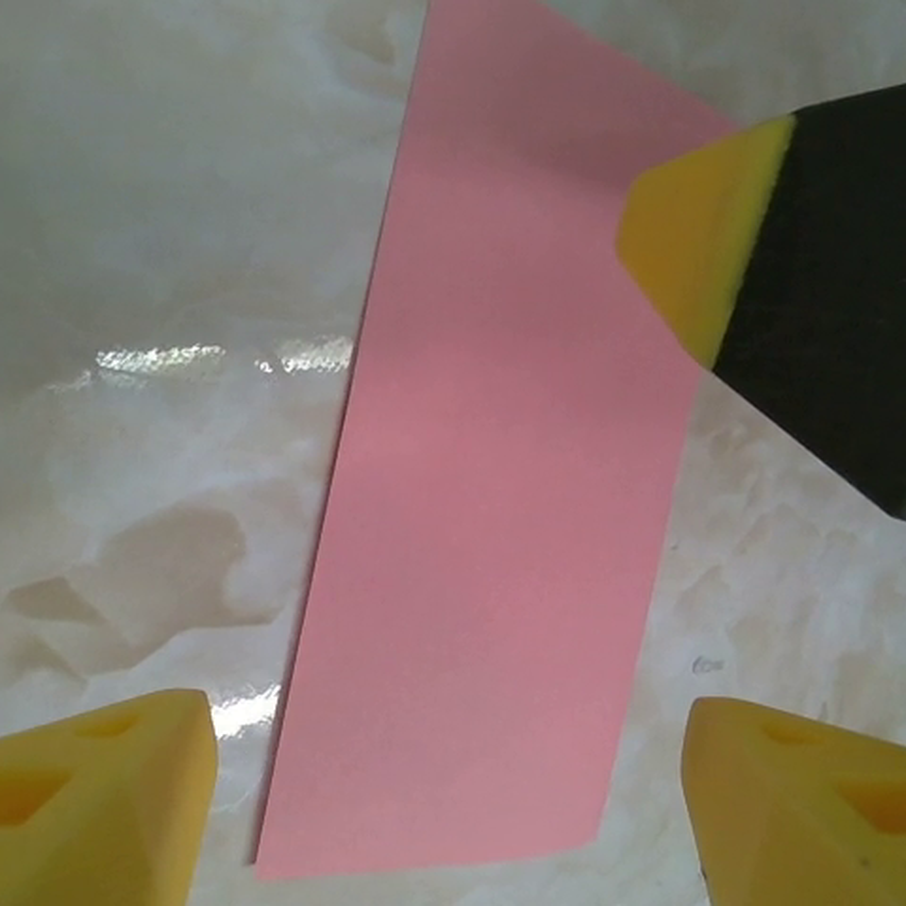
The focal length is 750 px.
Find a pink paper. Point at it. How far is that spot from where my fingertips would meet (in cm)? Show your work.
Where the fingertips would meet: at (451, 730), depth ≈ 9.4 cm
Pink paper: at (508, 461), depth ≈ 17.1 cm
Ahead = object depth - fingertip depth = 17.1 - 9.4 = 7.7 cm
Right of the fingertips ≈ 1.4 cm
Down from the fingertips ≈ -3.4 cm
Total distance = √(ahead² + right² + down²) = √(7.7² + 1.4² + (-3.4)²) = 8.5 cm
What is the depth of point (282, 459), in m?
0.14
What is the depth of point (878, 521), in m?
0.26
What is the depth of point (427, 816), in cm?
17.7
